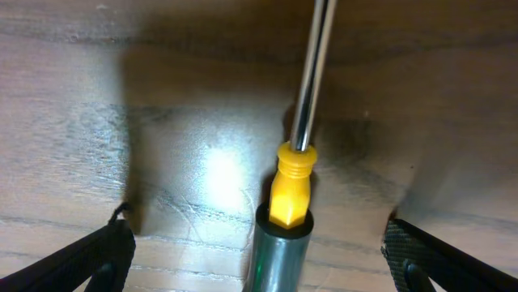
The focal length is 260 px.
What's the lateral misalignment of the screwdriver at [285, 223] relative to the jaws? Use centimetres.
right by 0.9
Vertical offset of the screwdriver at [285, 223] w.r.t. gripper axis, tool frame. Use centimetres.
up by 1.9
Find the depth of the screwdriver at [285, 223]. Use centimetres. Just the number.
7.6
